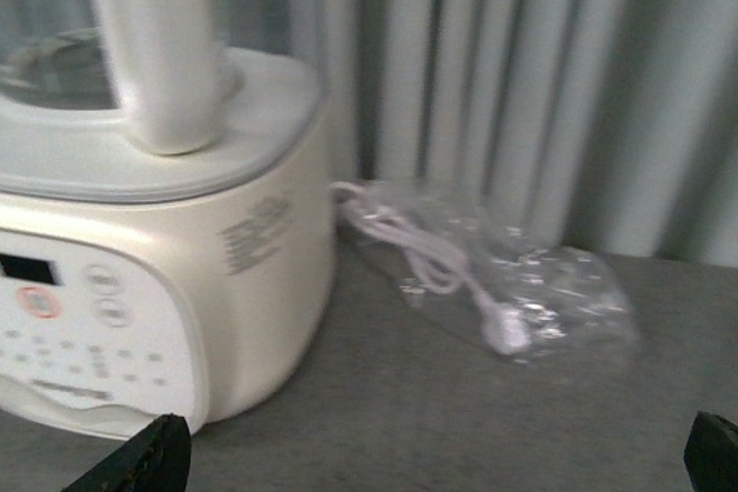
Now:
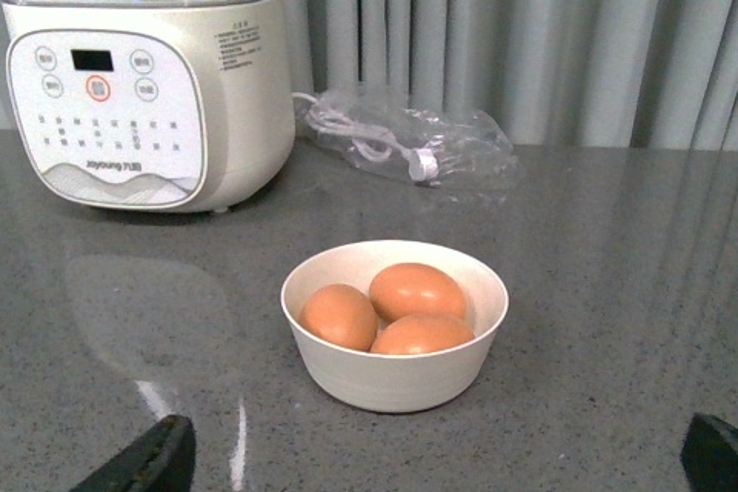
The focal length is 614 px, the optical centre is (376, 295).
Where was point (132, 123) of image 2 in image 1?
[94, 348]
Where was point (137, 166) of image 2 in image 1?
[104, 395]
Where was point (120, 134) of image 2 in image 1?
[76, 358]
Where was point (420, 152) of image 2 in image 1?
[505, 315]
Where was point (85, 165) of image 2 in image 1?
[28, 382]
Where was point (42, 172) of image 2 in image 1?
out of view
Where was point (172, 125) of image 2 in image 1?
[153, 357]
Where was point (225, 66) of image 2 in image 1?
[234, 269]
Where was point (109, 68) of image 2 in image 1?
[54, 281]
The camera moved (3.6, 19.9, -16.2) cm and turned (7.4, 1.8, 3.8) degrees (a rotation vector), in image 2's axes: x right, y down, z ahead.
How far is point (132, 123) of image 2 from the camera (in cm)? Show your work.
In image 1: (94, 348)
Lens distortion: small
Corrected for the turn = (94, 348) rotated by (-7.4, -1.8, -3.8) degrees = (71, 451)
Parallax in y = 451 - 123 = 328 px
Pixels from centre = 451 - 295 = 156 px
Depth = (focal length × move down - pixels from centre × move ahead) / parallax = (614 × 19.9 - 156 × (-16.2)) / 328 = (12218.6 - (-2527.2)) / 328 = 14745.8 / 328 = 45.0 cm
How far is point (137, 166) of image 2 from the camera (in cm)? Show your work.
In image 1: (104, 395)
Lens distortion: small
Corrected for the turn = (104, 395) rotated by (-7.4, -1.8, -3.8) degrees = (82, 500)
Parallax in y = 500 - 166 = 334 px
Pixels from centre = 500 - 295 = 205 px
Depth = (focal length × move down - pixels from centre × move ahead) / parallax = (614 × 19.9 - 205 × (-16.2)) / 334 = (12218.6 - (-3321)) / 334 = 15539.6 / 334 = 46.5 cm
